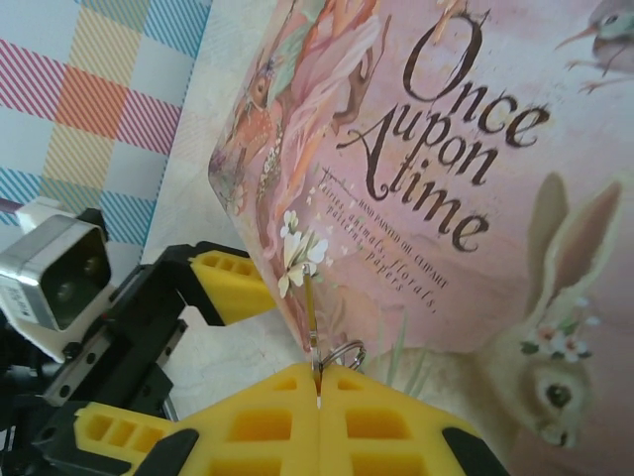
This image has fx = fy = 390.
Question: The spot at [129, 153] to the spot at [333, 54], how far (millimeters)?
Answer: Looks like 605 millimeters.

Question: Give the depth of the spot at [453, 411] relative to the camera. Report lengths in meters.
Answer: About 0.095 meters from the camera.

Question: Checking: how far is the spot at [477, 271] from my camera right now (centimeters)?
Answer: Maybe 9.7 centimeters.

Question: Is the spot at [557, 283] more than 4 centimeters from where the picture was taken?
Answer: yep

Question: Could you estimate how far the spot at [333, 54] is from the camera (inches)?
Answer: 6.4 inches from the camera.

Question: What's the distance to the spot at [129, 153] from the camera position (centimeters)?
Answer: Its depth is about 66.8 centimeters.

